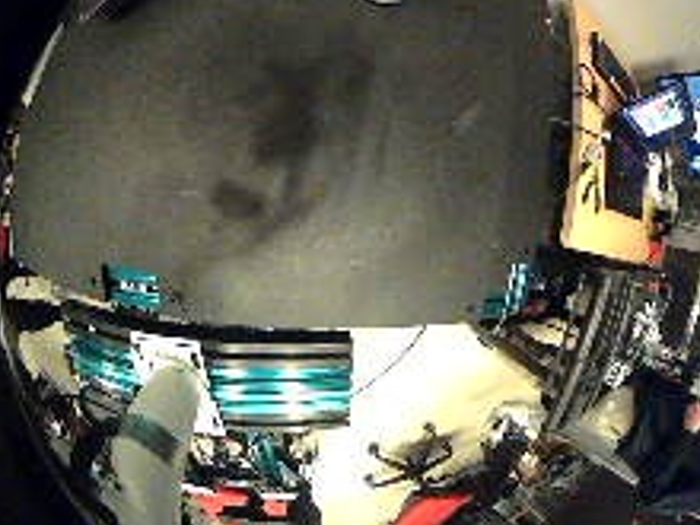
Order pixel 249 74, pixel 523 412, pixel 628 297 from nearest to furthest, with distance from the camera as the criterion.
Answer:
pixel 249 74 < pixel 628 297 < pixel 523 412

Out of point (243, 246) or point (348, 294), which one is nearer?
point (243, 246)

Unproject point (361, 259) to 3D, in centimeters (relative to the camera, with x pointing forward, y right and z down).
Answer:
(26.6, 1.2, -0.3)

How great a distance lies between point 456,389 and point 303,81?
5.835 feet

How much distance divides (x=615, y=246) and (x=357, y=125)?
28.41 inches

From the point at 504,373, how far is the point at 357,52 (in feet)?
6.744

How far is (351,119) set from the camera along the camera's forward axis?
9.17 inches

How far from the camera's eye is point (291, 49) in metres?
0.204

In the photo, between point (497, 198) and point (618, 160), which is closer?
point (497, 198)

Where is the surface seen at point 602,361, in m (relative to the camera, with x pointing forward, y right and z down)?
(0.352, 0.601, 0.277)

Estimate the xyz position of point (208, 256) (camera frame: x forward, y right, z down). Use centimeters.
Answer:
(23.8, -14.7, -0.4)

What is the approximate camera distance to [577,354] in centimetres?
30.7

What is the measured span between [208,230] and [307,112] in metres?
0.153

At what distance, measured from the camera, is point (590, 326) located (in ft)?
0.955

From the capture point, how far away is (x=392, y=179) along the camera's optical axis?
25.3 cm

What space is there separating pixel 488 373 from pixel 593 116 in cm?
171.7

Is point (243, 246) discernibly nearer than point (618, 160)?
Yes

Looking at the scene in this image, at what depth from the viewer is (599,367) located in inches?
13.96

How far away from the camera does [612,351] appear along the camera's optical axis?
1.117 feet

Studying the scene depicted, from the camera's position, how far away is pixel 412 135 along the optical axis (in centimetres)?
24.5

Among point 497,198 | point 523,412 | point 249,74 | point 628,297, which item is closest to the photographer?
point 249,74

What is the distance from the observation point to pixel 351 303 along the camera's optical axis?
274 mm

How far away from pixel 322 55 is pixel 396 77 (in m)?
0.088
